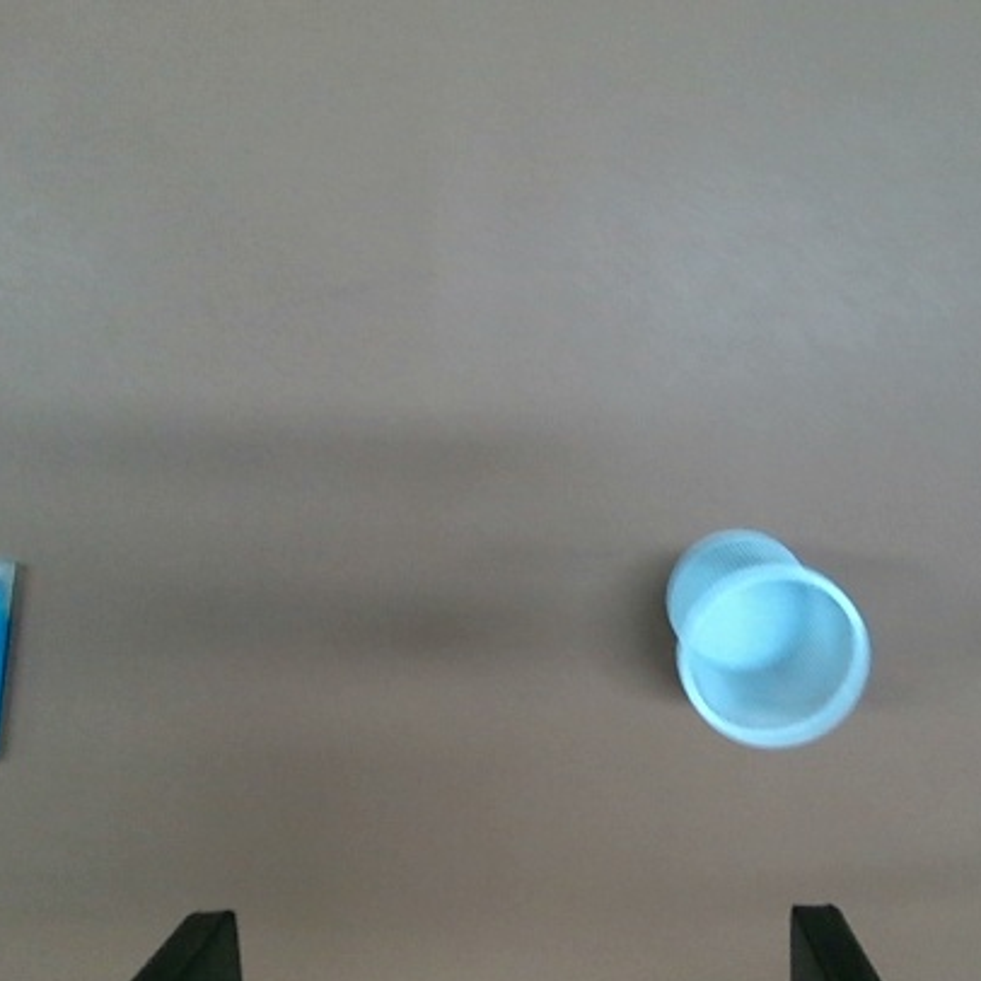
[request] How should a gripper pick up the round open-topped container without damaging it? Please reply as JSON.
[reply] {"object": "round open-topped container", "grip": "close gently on the rim or sides", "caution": "avoid squeezing hard, as the thin walls could bend"}
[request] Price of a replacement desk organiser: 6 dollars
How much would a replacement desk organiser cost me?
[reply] 6 dollars
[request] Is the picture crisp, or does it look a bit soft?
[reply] It looks a bit soft and grainy, with little fine detail.
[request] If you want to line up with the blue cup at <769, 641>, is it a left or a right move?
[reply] Right.
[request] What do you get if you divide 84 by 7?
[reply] Dividing 84 by 7 gives 12.
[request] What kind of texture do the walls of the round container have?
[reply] Its walls have a fine mesh-like texture.
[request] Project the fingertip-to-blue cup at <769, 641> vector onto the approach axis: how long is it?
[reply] Roughly 38.1 cm.
